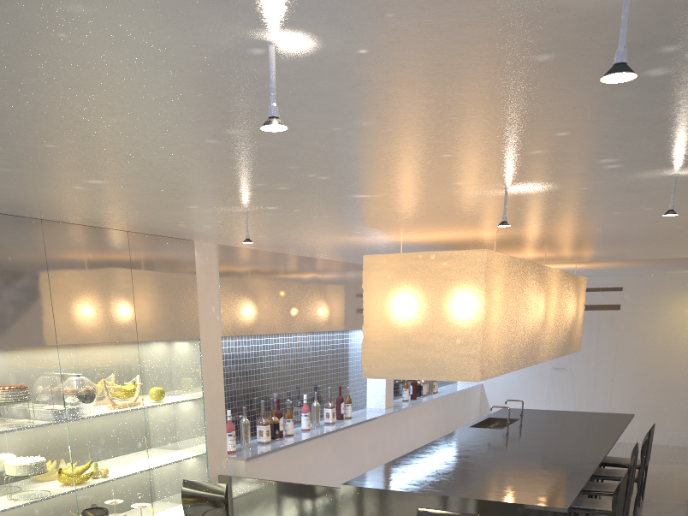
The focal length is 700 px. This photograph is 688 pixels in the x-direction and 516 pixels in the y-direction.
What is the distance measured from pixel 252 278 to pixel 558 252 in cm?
138

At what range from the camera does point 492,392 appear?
6.04 meters

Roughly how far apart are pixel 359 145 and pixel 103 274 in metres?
1.28

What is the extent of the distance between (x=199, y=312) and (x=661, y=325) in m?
4.02

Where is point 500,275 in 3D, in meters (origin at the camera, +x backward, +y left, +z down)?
(-2.66, -0.54, 0.06)

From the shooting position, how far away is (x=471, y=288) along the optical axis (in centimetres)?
250

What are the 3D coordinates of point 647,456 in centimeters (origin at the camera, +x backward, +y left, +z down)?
(-358, -156, 95)

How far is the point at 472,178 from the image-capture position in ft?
5.33

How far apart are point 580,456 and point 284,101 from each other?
2.51 metres

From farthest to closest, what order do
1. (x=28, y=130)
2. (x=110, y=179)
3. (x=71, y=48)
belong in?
(x=110, y=179) > (x=28, y=130) > (x=71, y=48)

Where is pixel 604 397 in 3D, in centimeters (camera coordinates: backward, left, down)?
(-565, -205, 103)

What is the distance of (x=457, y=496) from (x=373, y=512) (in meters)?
0.33

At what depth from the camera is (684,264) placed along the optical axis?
4.49 metres

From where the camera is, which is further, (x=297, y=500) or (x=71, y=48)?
(x=297, y=500)

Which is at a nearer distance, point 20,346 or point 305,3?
point 305,3

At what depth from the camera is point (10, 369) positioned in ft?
6.39

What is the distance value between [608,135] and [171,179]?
0.81 meters

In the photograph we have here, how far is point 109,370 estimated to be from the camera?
2.28 metres

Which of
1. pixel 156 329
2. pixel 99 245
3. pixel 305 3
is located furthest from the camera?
pixel 156 329

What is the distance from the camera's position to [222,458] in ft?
9.22

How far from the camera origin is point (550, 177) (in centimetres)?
163

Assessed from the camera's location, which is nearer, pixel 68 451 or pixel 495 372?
pixel 68 451

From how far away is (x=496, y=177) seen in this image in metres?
1.62
